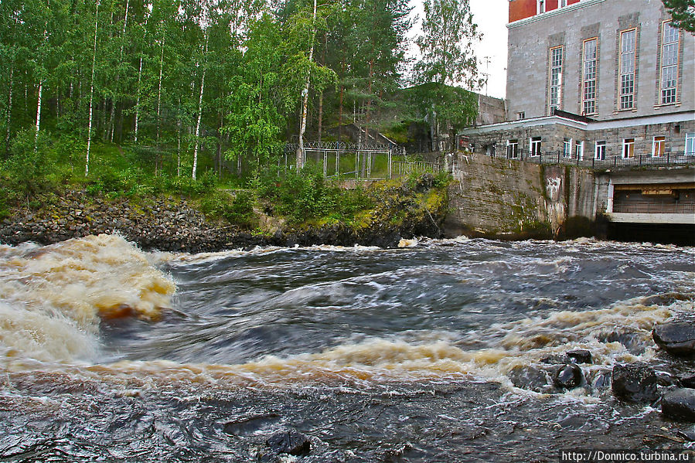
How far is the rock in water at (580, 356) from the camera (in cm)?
583.2
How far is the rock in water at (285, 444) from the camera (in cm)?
391.0
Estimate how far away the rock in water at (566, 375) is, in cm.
528.5
